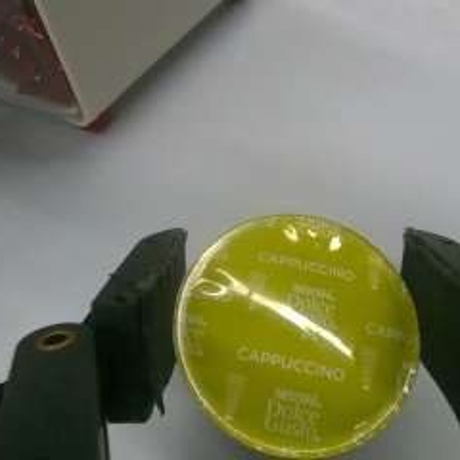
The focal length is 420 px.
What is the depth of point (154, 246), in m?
0.091
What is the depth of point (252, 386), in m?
0.079
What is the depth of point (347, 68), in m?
0.210
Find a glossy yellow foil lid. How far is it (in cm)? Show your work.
Pixel: (298, 345)
Opposite edges: (175, 336), (416, 336)
Size in pixels = 416 - 175 = 241 px
Actual size ≈ 4.8 cm
Depth = focal length · actual size / size in pixels = 420 · 4.8 / 241 = 8.4 cm
